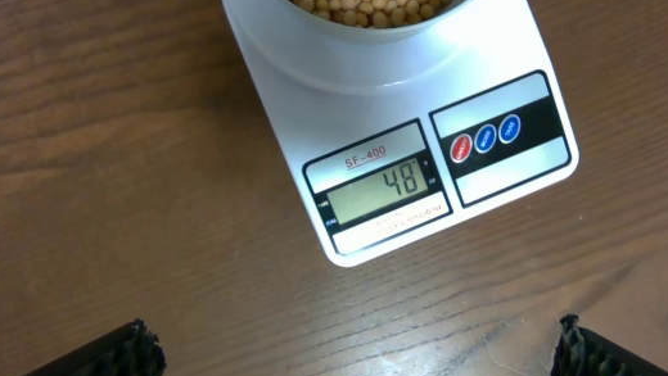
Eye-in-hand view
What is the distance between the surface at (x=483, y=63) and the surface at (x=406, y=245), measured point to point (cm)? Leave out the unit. 10.9
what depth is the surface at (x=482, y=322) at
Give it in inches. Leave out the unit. 9.3
